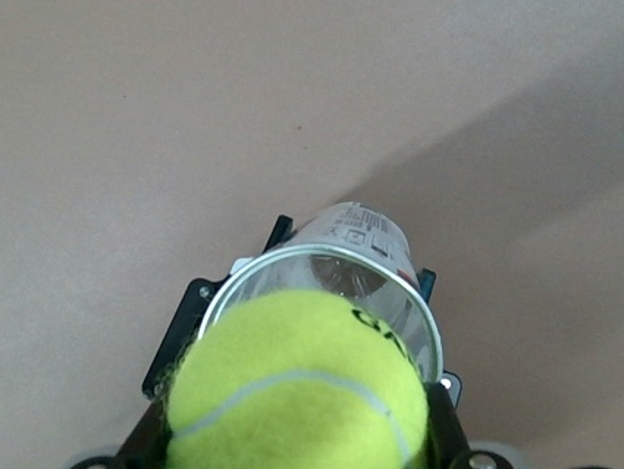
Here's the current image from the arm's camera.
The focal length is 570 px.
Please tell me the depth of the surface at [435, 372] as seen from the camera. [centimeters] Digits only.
18

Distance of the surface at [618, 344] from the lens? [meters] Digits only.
0.36

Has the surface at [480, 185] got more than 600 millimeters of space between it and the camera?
No.

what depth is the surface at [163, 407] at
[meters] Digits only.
0.14

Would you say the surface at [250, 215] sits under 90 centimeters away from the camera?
Yes.

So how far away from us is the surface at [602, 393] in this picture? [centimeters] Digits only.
37

